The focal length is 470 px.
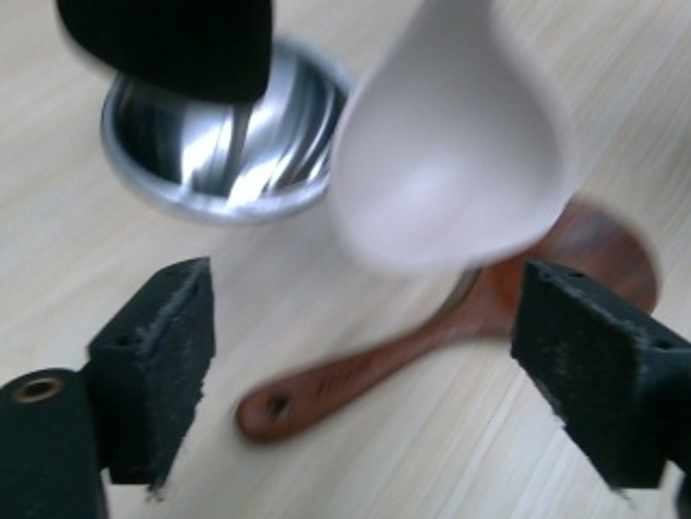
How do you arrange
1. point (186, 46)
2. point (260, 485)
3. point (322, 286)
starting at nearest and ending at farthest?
point (186, 46) < point (260, 485) < point (322, 286)

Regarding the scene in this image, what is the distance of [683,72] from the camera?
343mm

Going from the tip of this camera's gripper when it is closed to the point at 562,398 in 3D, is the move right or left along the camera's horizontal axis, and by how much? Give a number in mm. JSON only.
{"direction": "right", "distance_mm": 35}

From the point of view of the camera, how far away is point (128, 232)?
0.22 metres

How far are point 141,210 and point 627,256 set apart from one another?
24.3 centimetres

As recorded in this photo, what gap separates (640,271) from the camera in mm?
235

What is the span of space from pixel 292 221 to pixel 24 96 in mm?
173

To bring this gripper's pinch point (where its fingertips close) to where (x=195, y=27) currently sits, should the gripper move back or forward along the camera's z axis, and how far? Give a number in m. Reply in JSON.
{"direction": "forward", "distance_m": 0.027}

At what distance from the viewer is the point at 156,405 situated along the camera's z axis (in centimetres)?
6.9

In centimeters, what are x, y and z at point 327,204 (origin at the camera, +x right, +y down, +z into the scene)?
(-1.0, -2.9, 24.6)

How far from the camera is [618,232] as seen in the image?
244 mm

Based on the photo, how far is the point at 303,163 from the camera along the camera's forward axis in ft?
0.83

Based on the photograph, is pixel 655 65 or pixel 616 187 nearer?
pixel 616 187

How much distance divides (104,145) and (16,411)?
0.22 m

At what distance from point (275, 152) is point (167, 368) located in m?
0.20

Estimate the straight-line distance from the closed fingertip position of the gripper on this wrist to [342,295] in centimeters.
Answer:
10.8

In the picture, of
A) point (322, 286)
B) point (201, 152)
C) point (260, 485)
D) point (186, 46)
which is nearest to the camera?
point (186, 46)

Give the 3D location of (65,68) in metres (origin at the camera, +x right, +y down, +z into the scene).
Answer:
(-0.168, -0.115, 0.272)

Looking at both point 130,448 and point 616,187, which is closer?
point 130,448

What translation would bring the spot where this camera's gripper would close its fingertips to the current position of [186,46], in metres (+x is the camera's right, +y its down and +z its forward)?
(-0.055, -0.075, 0.032)

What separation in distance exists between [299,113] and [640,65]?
9.95 inches

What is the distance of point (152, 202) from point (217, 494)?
5.52 inches

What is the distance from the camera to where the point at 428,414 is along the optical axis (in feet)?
0.66

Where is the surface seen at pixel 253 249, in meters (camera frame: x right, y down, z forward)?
(-0.045, -0.005, 0.227)

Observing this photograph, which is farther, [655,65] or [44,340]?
[655,65]

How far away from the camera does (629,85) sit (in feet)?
1.08

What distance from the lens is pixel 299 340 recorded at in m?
0.21
